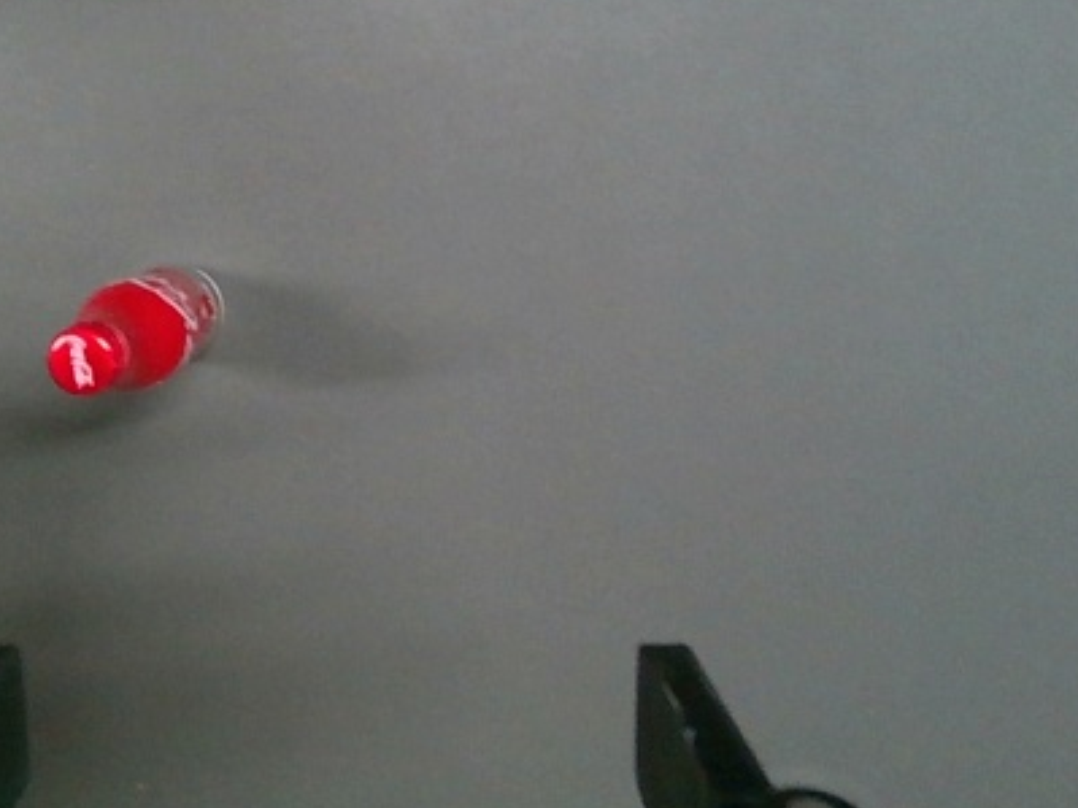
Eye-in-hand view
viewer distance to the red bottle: 439 millimetres
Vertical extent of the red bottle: 187 millimetres
